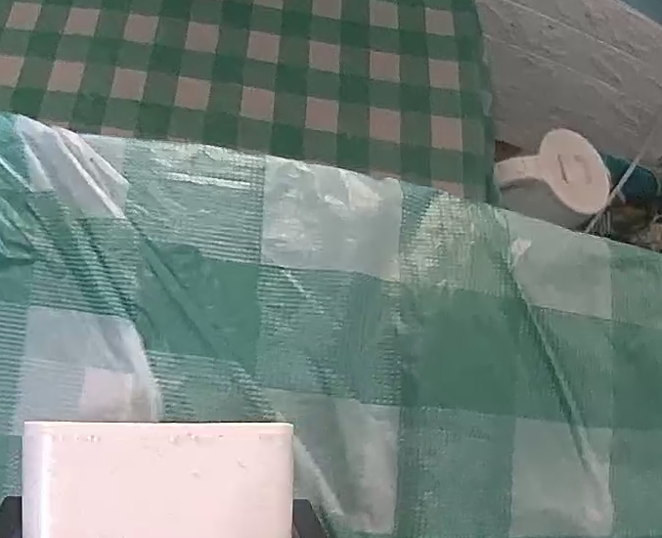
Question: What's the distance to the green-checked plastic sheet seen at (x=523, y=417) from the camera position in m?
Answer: About 0.146m

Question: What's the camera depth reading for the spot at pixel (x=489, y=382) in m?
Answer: About 0.145m

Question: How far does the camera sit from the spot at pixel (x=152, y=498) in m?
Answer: About 0.090m

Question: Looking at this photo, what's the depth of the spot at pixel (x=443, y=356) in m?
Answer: About 0.144m

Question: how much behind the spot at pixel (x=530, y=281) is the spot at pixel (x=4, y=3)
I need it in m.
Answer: About 0.346m

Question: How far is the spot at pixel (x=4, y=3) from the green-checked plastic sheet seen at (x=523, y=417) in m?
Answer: About 0.594m

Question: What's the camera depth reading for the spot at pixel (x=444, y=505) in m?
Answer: About 0.134m

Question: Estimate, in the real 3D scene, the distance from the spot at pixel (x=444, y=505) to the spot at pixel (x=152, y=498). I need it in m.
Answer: About 0.074m

